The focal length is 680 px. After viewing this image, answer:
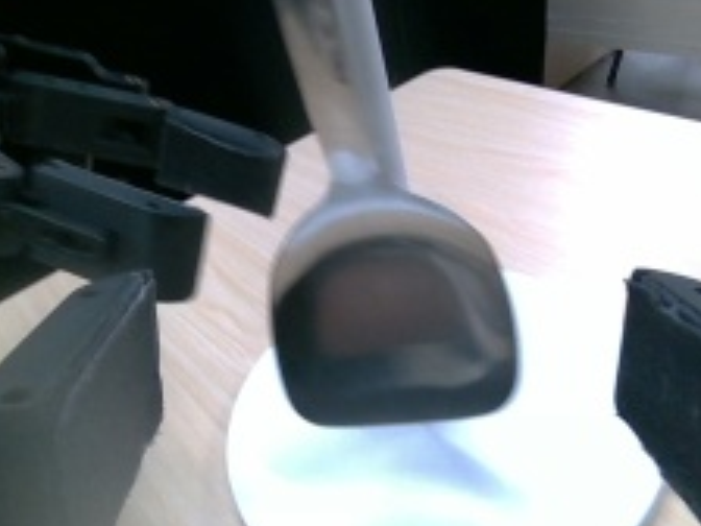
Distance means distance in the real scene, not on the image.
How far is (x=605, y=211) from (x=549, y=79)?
173.5cm

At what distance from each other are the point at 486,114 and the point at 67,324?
55.9cm

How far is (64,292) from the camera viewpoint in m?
0.513

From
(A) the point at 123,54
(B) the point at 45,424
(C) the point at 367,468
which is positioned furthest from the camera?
(A) the point at 123,54

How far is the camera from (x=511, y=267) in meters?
0.425

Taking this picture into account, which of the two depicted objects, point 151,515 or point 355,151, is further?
point 151,515

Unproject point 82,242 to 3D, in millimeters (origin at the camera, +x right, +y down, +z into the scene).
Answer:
(-62, -5, 155)

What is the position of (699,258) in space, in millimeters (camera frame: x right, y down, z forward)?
(199, -3, 394)

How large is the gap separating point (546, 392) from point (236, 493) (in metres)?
0.153

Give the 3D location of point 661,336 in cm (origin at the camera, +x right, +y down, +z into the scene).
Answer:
(4.1, 1.0, 9.1)

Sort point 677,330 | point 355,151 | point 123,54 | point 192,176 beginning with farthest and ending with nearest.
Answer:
point 123,54 > point 355,151 > point 192,176 > point 677,330

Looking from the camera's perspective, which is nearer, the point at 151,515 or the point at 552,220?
the point at 151,515

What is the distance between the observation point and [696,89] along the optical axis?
72.60 inches

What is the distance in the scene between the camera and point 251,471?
322 millimetres

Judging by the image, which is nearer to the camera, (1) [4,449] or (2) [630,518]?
(1) [4,449]

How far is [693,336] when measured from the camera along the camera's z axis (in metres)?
0.085

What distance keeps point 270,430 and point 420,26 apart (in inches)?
41.12

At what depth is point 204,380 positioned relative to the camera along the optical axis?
40.1 centimetres

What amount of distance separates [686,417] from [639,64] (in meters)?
2.206

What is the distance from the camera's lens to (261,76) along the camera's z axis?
4.414 ft

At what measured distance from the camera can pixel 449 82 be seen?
2.200 feet

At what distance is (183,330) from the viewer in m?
0.445

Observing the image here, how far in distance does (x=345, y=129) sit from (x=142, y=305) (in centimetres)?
15.7
